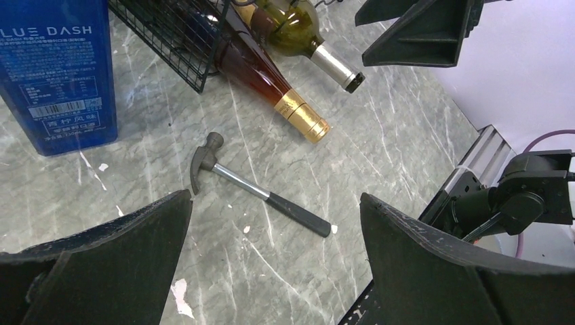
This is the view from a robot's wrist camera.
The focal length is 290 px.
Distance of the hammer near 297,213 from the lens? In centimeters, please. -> About 31.4 centimeters from the camera.
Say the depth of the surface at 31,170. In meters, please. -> The depth is 0.234 meters.
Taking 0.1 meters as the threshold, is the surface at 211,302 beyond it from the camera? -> Yep
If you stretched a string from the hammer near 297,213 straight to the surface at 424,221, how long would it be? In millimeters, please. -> Somewhere around 210 millimeters.
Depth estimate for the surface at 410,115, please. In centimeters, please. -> It's 49.9 centimeters away.
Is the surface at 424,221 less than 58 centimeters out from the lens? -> Yep
